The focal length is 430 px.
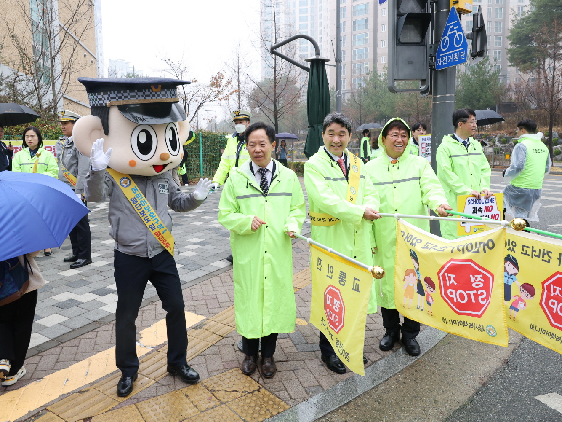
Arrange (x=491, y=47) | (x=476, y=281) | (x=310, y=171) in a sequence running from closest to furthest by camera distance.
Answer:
(x=476, y=281) < (x=310, y=171) < (x=491, y=47)

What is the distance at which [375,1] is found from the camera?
251ft

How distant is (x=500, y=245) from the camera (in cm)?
279

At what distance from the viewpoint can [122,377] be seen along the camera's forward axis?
11.0 ft

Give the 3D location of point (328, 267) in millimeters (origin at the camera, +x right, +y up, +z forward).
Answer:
(356, -425, 3267)

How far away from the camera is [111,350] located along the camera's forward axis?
4038 millimetres

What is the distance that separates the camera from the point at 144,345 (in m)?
4.12

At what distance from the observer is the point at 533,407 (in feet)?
10.1

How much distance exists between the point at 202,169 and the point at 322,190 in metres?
17.7

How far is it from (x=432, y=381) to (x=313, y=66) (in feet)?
13.2

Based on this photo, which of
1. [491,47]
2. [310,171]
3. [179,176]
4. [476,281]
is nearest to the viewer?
[476,281]

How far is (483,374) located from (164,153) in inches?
123

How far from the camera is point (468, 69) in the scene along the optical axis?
135ft

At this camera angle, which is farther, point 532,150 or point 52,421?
point 532,150

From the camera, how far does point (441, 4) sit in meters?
5.27

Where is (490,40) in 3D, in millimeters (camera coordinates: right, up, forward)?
(34045, 27616, 69861)

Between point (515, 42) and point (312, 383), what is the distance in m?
46.8

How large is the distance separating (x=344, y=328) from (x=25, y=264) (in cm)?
248

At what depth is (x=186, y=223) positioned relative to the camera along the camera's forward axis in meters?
10.1

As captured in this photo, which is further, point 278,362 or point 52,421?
point 278,362

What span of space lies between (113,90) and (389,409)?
300 centimetres

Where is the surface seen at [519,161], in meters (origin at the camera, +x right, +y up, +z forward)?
(3.75, 0.77, 6.75)

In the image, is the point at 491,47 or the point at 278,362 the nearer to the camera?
the point at 278,362
